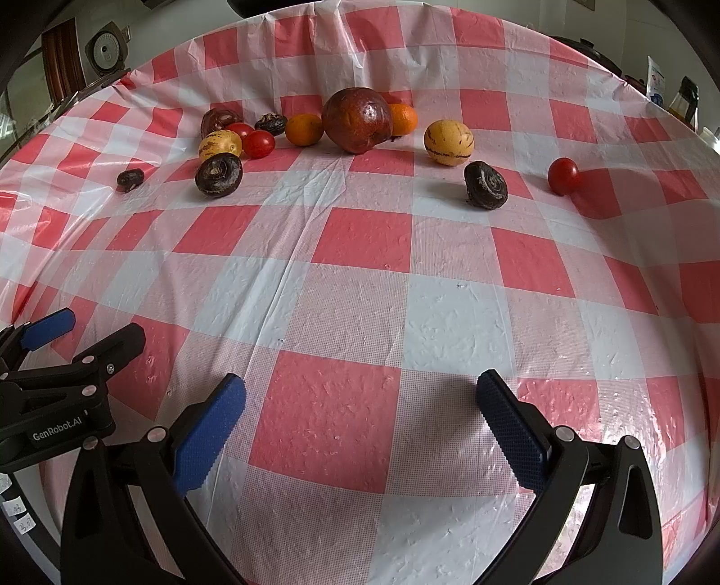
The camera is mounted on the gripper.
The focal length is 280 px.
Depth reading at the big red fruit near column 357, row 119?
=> ~21 cm
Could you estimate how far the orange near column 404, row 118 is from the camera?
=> ~25 cm
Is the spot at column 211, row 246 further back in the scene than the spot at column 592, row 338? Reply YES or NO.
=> YES
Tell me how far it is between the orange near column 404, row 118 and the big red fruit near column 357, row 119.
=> ~7 cm
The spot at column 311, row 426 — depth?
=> ~12 cm
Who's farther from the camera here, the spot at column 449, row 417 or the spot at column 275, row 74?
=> the spot at column 275, row 74
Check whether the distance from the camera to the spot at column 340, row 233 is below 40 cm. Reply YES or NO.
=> YES
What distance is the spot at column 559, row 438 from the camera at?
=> ~6 cm
